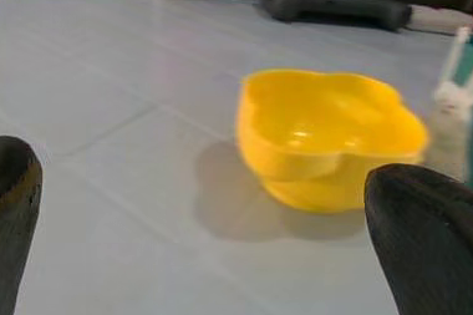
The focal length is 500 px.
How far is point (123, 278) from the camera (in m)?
0.232
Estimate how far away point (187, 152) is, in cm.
33.7
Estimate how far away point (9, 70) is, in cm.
41.6
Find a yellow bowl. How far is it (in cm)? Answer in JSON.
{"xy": [316, 131], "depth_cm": 34.4}
